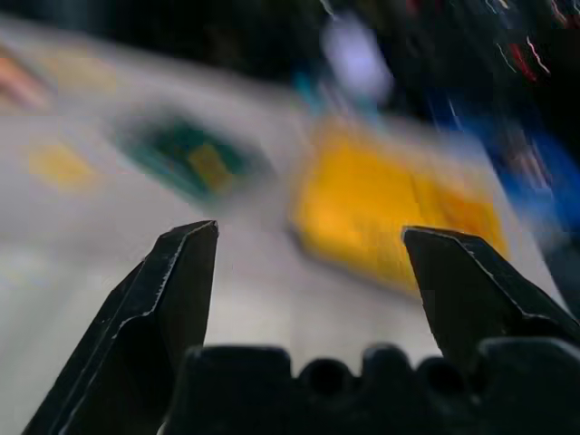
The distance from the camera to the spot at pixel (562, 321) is 6.0 cm.
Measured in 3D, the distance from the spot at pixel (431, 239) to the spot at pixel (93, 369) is 7.7 cm.
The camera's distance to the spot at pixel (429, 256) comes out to 9.1 cm.
